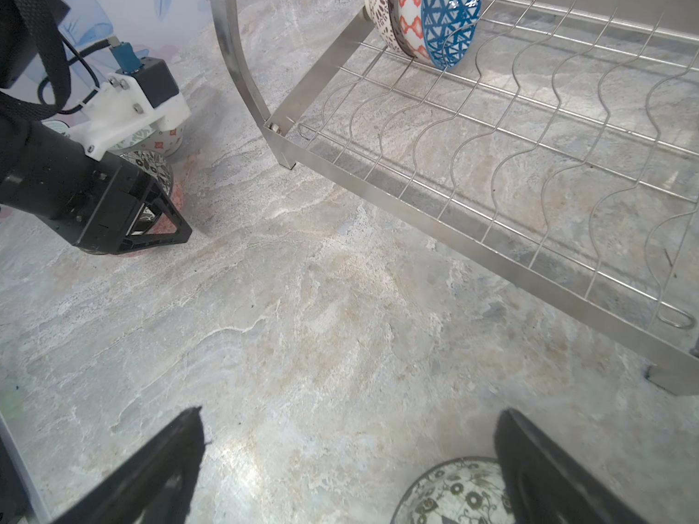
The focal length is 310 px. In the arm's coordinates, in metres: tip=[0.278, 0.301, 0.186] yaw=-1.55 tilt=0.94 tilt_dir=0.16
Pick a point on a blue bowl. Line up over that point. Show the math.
Blue bowl: at (452, 18)
Going straight down, the gripper lands at: (387, 416)
Offset right in the image ~ 0.100 m
Offset up in the image ~ 0.371 m
Image right, in the arm's axes = (cos(yaw), sin(yaw)) = (cos(-1.55), sin(-1.55)) = (0.021, -1.000)
Image up, in the arm's axes = (-sin(yaw), cos(yaw)) = (1.000, 0.021)
Move = offset right * image right + offset up * image up = 0.100 * (0.021, -1.000) + 0.371 * (1.000, 0.021) = (0.373, -0.092) m
New position = tip + move = (0.278, 0.301) + (0.373, -0.092) = (0.651, 0.209) m
Distance to move = sqrt(0.373**2 + (-0.092)**2) = 0.384 m
Lined up before moving (within 0.02 m)? 0.384 >= 0.02, so no
